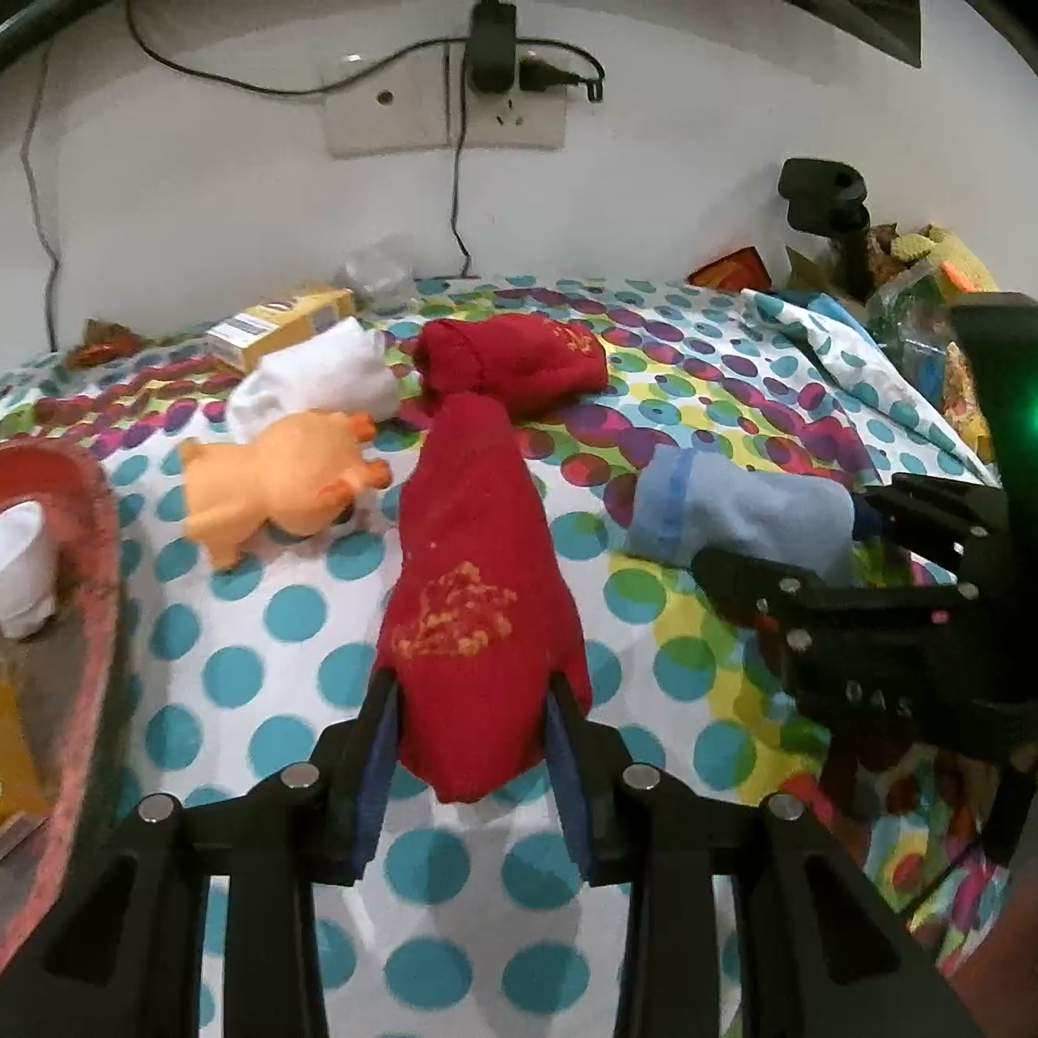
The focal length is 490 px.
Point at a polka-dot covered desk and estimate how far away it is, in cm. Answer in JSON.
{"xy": [287, 631], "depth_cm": 16.7}
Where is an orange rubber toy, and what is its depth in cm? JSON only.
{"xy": [279, 488], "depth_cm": 16.2}
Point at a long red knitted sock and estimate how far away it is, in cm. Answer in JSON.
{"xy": [474, 592], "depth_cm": 10.7}
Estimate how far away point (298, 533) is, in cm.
17.6
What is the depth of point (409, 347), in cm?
28.1
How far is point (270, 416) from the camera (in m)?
0.200
